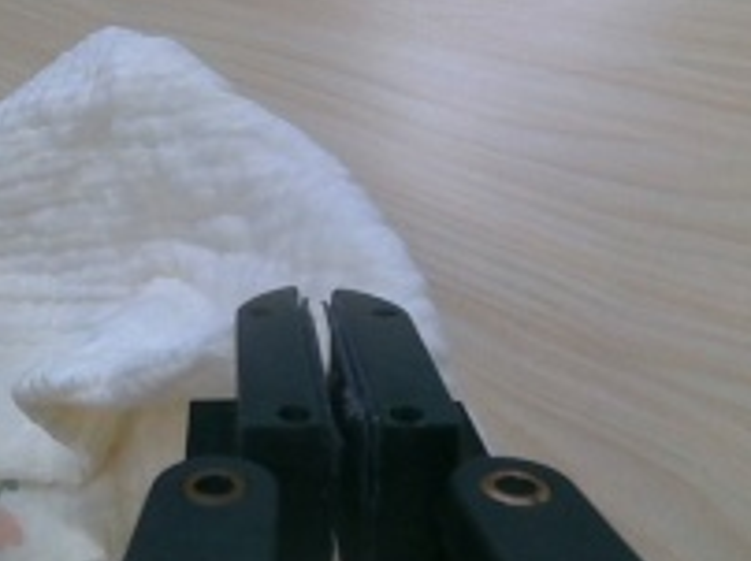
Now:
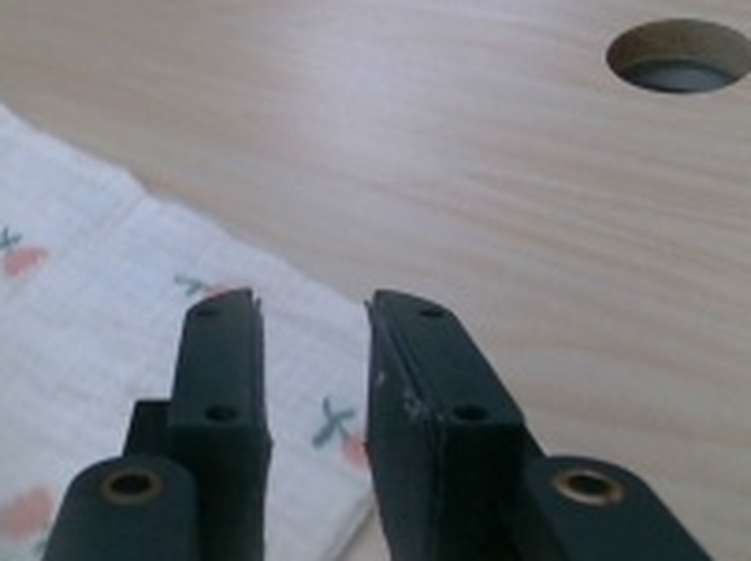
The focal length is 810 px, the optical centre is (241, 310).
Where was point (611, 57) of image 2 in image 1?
out of view
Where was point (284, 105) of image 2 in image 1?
[467, 7]
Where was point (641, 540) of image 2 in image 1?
on the gripper
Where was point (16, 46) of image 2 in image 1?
out of view
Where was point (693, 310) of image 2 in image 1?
out of view
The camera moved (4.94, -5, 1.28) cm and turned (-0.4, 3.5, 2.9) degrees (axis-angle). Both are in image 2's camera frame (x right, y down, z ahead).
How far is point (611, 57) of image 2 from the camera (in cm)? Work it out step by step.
Same point in image 1: out of view, so can't triangulate
Depth ≈ 30.7 cm
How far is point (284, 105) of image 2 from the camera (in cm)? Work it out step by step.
Same point in image 1: (467, 7)
Lens distortion: small
With the camera's turn undone = (467, 7) rotated by (0.4, -3.5, -2.9) degrees = (400, -5)
Parallax in x = 400 − 284 = 116 px
Pixels from centre = 400 − 241 = 159 px
Depth = (focal length × move right − pixels from centre × move ahead) / parallax = (810 × 4.94 − 159 × 1.28) / 116 = (4001.4 − 203.52) / 116 = 3797.88 / 116 = 32.7 cm
